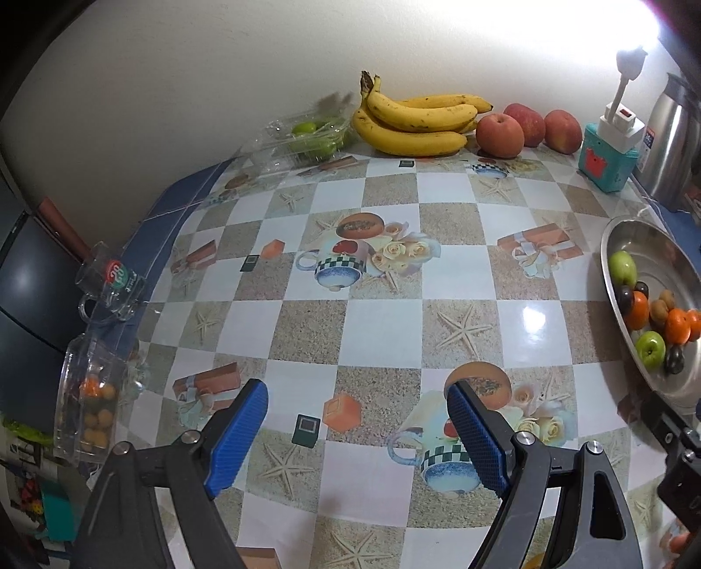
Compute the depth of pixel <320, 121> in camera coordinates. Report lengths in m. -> Pixel <320, 121> sits about 0.401 metres away.
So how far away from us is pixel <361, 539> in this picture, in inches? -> I'd say 5.6 inches.
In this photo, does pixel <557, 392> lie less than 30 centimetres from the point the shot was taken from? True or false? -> True
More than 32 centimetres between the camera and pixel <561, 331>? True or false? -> False
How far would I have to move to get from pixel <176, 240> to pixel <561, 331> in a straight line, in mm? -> They're about 534 millimetres apart.
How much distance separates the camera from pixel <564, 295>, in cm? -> Close to 19.6 centimetres.
